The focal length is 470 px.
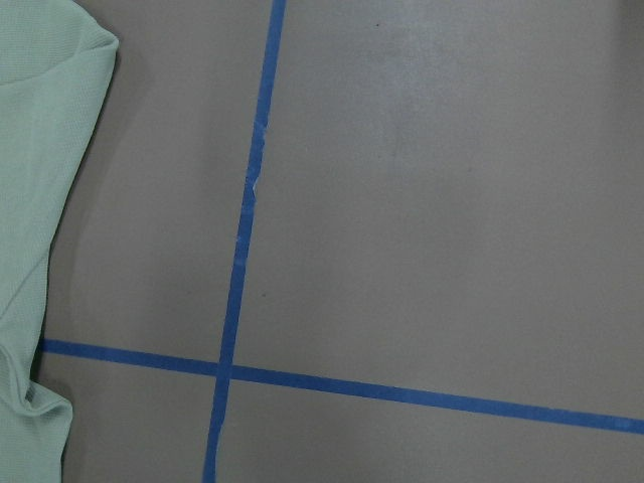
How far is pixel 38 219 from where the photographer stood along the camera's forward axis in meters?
0.343

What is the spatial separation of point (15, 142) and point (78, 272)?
11.0 centimetres

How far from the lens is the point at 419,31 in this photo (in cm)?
34.3

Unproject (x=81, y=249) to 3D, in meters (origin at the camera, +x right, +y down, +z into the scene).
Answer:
(-0.178, 0.007, 0.342)

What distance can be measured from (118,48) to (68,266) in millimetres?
167

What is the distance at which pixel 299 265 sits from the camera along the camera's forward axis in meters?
0.336

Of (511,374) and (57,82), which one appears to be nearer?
(511,374)

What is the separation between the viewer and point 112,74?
1.148 feet

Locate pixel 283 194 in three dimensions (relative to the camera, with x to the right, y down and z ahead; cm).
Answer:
(-2.9, -3.3, 33.9)

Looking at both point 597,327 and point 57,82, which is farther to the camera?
point 57,82

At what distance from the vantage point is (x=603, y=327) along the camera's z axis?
1.072 feet

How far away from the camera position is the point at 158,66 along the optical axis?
1.143 ft

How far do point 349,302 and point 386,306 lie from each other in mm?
27

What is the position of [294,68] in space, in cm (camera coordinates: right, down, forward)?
(-2.1, -12.7, 34.4)

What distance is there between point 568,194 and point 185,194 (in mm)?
276

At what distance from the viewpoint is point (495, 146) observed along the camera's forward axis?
33.6cm

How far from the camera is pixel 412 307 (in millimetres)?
332

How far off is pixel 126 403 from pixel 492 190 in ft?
0.998

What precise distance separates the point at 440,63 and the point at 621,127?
138 mm

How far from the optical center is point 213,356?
1.095 ft
